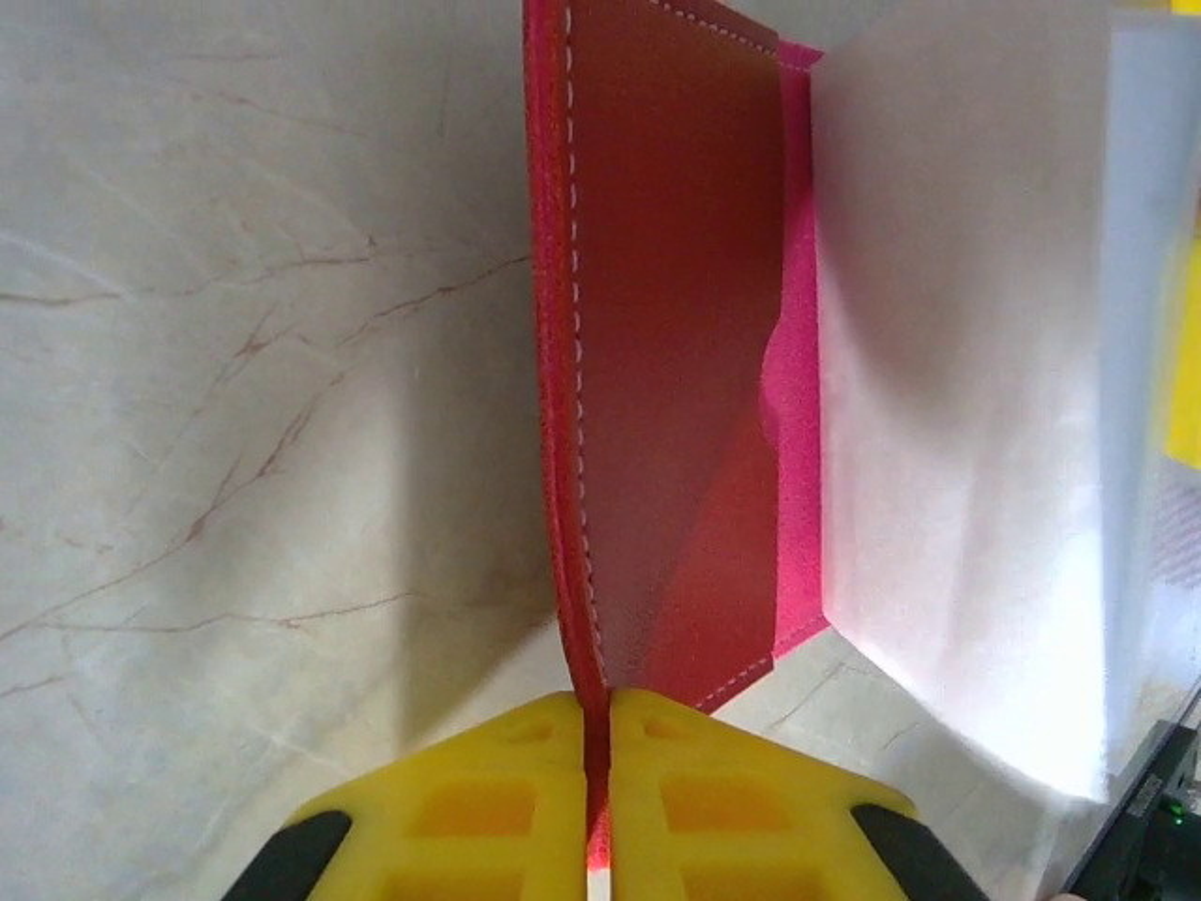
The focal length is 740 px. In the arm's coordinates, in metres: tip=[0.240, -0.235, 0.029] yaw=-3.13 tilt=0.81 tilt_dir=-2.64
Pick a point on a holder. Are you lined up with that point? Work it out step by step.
Holder: at (676, 374)
Going straight down, the gripper lands at: (536, 701)
Offset right in the image: about 0.020 m
Offset up in the image: about 0.045 m
Image right, in the arm's axes = (cos(yaw), sin(yaw)) = (cos(-3.13), sin(-3.13)) = (-1.000, -0.012)
Image up, in the arm's axes = (-sin(yaw), cos(yaw)) = (0.012, -1.000)
Move = offset right * image right + offset up * image up = 0.020 * (-1.000, -0.012) + 0.045 * (0.012, -1.000) = (-0.019, -0.045) m
New position = tip + move = (0.240, -0.235) + (-0.019, -0.045) = (0.221, -0.280) m
Distance to move = sqrt((-0.019)^2 + (-0.045)^2) = 0.049 m
Lined up (within 0.02 m)? 0.049 >= 0.02, so no
